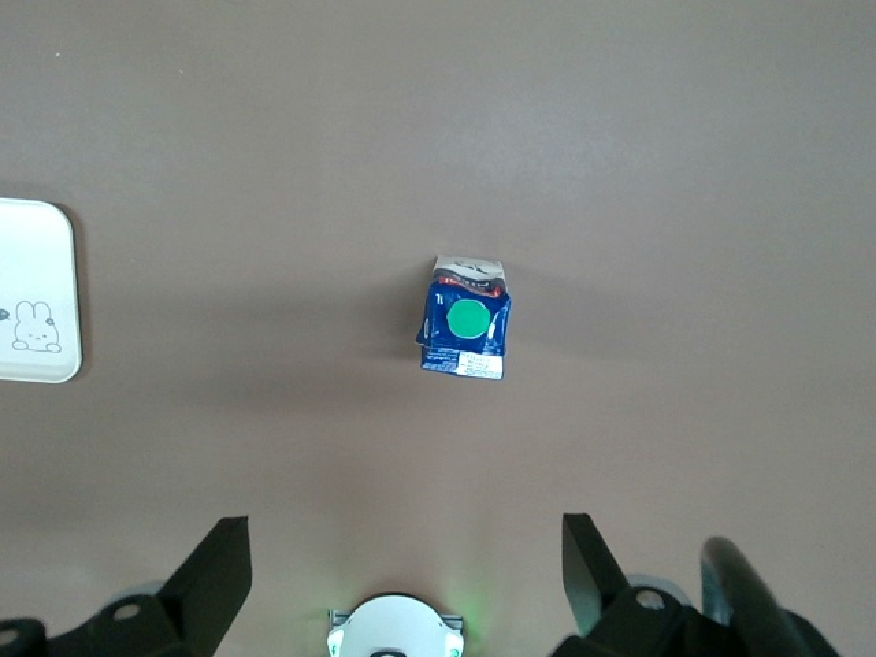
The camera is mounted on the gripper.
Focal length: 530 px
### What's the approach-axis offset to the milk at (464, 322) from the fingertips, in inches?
10.9

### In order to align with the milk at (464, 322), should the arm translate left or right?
right

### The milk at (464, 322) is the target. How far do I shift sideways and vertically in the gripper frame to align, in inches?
1.3 to the right, 1.4 up

